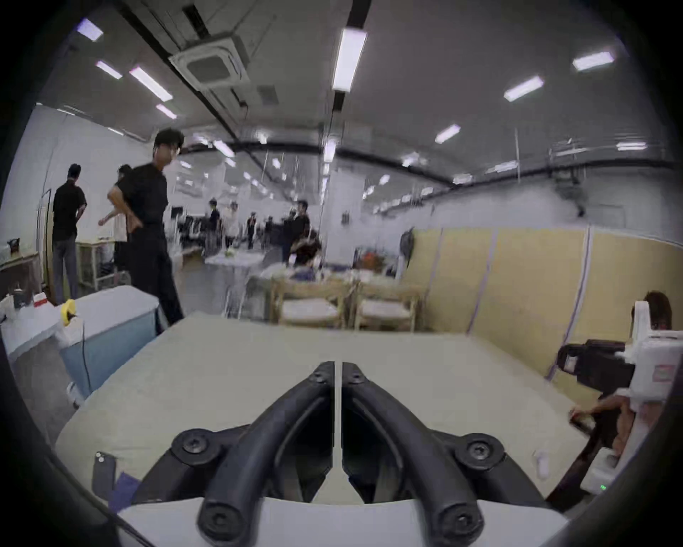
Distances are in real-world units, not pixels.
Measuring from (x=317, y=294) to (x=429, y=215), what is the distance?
8.782ft

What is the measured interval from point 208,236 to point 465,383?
716.2cm

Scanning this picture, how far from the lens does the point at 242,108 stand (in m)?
4.952

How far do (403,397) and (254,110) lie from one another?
842.8 cm

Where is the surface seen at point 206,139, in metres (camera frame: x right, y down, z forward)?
(-4.782, -4.760, 5.031)

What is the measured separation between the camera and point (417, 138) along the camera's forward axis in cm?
614.9

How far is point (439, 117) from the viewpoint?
14.652ft

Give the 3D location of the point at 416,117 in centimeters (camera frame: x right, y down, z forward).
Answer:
(236.8, -498.4, 486.4)

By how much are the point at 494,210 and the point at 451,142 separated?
2916 mm

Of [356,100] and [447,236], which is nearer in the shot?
[447,236]

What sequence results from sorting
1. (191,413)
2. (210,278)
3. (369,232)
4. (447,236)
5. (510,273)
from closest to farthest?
(191,413) < (510,273) < (447,236) < (210,278) < (369,232)

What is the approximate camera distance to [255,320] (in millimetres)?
2148

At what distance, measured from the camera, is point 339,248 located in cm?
695.6

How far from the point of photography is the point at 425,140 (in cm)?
610.2

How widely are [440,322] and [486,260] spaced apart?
0.949m

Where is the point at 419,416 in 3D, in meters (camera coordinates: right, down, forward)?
(0.271, 0.491, 0.555)

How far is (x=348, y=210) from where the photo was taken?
6757 mm

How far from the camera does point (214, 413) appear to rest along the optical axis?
0.437 meters

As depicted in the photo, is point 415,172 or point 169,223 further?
point 415,172

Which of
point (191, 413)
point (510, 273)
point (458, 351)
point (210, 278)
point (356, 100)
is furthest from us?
point (356, 100)

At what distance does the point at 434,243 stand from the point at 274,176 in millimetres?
6621

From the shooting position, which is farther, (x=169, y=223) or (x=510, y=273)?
(x=169, y=223)

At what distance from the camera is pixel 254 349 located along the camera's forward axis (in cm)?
83.5
